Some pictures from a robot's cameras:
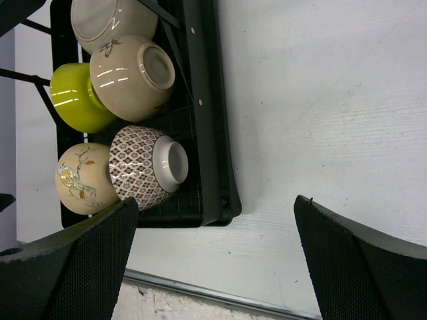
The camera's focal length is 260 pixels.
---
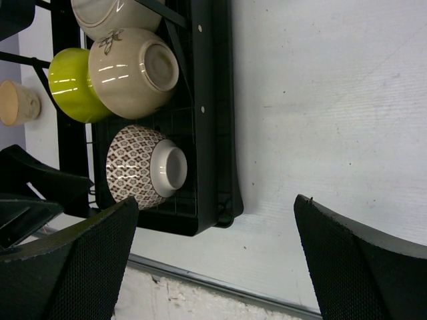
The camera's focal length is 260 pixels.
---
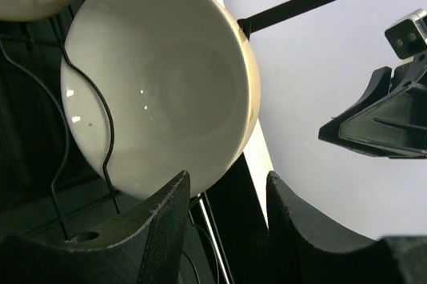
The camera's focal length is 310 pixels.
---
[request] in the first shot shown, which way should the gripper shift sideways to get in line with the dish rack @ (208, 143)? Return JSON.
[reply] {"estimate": "left"}
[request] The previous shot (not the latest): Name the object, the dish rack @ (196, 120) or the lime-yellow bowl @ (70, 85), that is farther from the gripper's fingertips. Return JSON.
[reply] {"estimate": "lime-yellow bowl"}
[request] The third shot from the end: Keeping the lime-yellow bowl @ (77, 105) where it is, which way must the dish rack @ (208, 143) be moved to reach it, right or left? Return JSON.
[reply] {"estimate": "left"}
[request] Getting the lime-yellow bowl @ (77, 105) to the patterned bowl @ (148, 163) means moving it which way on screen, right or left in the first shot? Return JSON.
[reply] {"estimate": "right"}
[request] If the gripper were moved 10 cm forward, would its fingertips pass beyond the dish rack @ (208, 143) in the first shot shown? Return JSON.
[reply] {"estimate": false}
